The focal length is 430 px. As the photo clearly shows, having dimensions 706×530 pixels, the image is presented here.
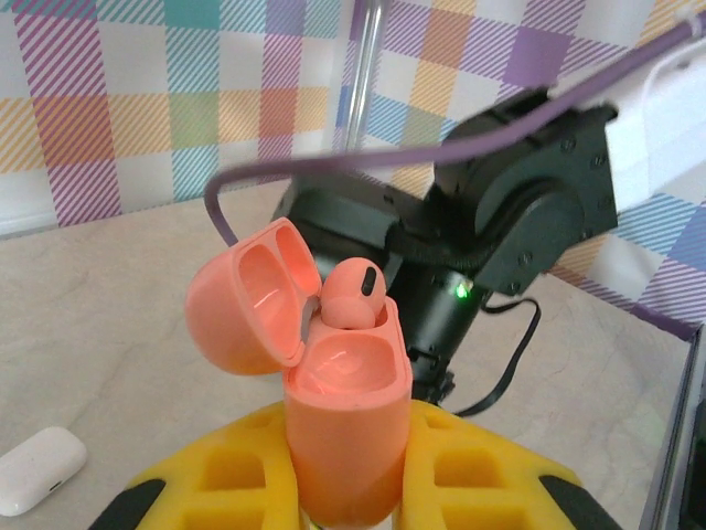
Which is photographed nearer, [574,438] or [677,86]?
[677,86]

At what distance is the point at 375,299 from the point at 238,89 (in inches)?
28.37

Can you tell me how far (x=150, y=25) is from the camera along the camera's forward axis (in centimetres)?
57.5

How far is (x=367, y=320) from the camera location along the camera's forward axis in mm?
93

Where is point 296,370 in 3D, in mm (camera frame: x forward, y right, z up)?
(72, -8, -17)

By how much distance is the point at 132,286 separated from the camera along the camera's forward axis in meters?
0.508

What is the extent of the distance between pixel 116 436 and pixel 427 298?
0.287 m

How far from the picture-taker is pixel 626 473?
403 mm

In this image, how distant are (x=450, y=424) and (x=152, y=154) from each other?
0.690m

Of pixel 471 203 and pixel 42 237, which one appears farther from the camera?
pixel 42 237

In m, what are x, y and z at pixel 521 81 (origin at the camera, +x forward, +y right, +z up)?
(0.734, 0.298, 0.316)

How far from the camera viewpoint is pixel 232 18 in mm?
657

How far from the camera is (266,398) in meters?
0.407

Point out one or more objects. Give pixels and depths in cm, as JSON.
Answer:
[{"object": "white case", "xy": [39, 473], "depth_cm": 29.7}, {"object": "salmon-pink charging case", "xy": [345, 425], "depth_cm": 6.3}, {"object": "seated pink earbud", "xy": [353, 293], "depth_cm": 9.5}, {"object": "lid", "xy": [246, 299], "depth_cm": 6.3}]

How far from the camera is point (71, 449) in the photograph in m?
0.316

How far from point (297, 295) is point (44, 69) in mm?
599

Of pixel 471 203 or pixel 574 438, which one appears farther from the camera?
pixel 574 438

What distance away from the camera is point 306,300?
0.312 ft
